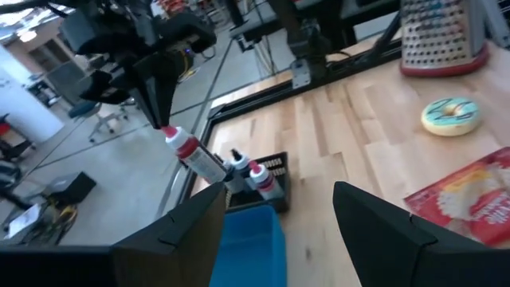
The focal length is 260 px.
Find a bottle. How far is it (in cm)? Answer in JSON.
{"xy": [268, 186], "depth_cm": 43.1}
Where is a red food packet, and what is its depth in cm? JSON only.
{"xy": [464, 202], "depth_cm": 32.8}
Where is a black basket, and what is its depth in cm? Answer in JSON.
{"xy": [276, 164], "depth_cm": 51.4}
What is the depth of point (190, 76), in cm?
464.0
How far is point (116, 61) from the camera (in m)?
0.305
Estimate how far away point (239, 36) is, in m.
1.080
